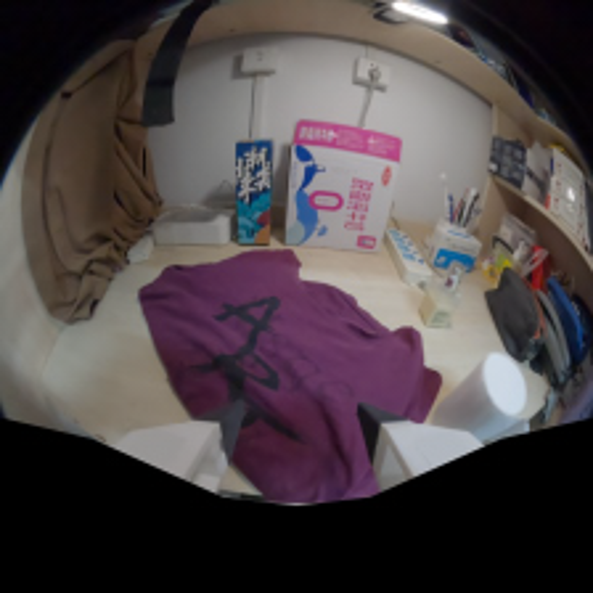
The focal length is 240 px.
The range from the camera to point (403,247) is 49.9 cm.
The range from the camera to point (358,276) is 44.1 cm.
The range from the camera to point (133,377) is 23.3 cm.
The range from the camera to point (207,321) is 30.3 cm.
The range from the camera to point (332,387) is 24.2 cm.
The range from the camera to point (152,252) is 46.8 cm.
